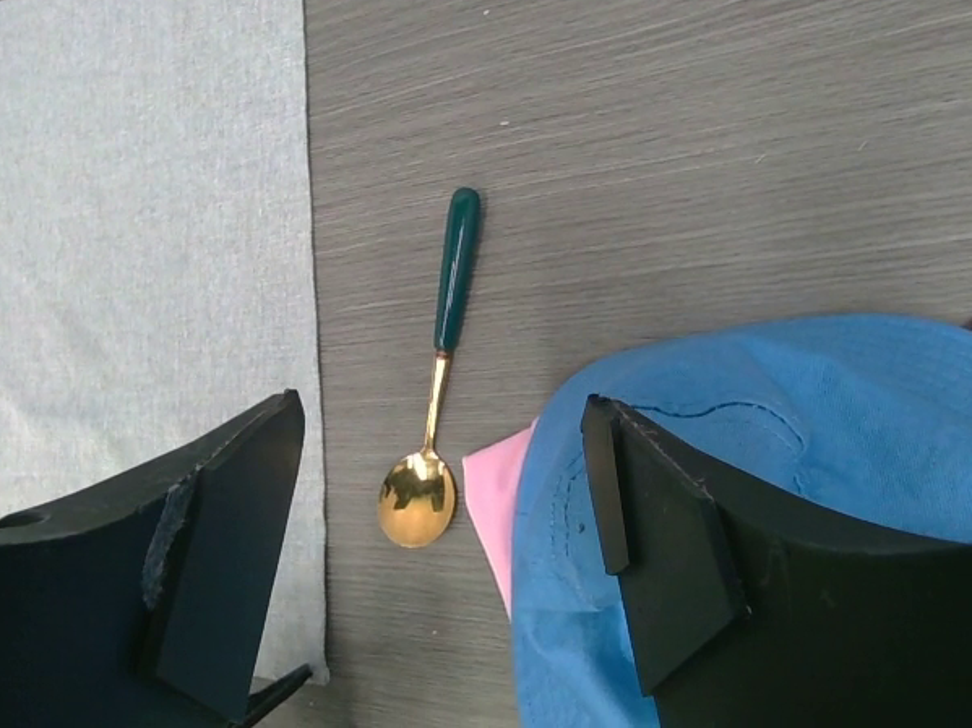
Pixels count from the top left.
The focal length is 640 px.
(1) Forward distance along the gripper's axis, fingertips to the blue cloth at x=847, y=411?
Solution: roughly 1.9cm
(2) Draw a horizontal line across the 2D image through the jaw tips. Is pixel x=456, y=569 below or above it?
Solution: below
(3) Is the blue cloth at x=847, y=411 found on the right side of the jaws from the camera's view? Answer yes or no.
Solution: yes
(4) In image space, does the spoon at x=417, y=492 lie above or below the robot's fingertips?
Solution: below
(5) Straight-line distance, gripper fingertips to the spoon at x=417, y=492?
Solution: roughly 17.3cm
